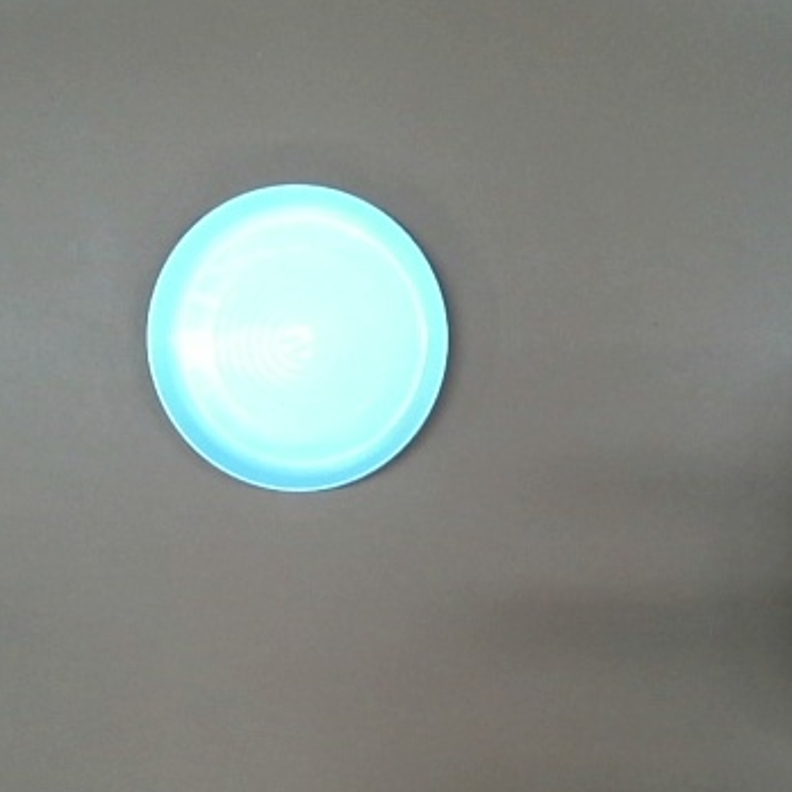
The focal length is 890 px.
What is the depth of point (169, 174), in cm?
54.5
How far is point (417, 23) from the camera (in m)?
0.531
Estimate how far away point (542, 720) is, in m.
0.584
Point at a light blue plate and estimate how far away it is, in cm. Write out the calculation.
Location: (294, 319)
Edge pixels: (298, 185), (298, 490)
Size in the image = 490 − 185 = 305 px
Actual size ≈ 18.5 cm
Distance from the camera = focal length × actual size ÷ size in the image = 890 × 18.5 ÷ 305 = 54.0 cm
